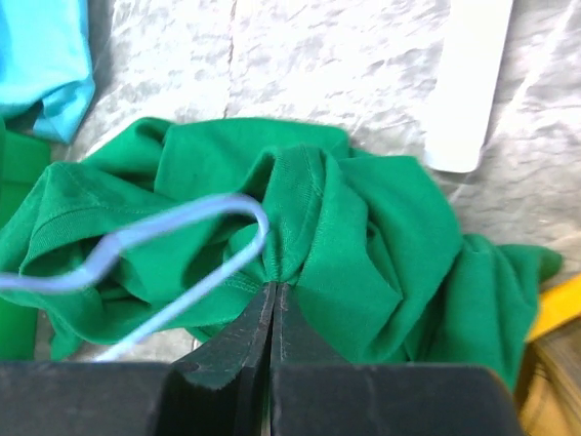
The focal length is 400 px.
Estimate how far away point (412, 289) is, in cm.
16.1
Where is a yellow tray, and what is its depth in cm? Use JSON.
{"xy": [571, 296], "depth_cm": 17.1}
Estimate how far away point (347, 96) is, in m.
0.26
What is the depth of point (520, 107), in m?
0.23
